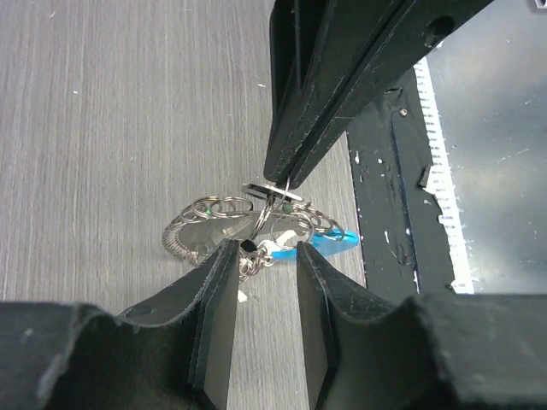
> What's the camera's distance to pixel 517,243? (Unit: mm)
about 396 mm
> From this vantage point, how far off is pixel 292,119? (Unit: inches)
about 5.1 in
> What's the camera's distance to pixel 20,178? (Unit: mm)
about 306 mm
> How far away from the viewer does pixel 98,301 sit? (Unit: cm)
about 29.4 cm
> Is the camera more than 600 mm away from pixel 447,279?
no
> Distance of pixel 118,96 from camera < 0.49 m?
yes
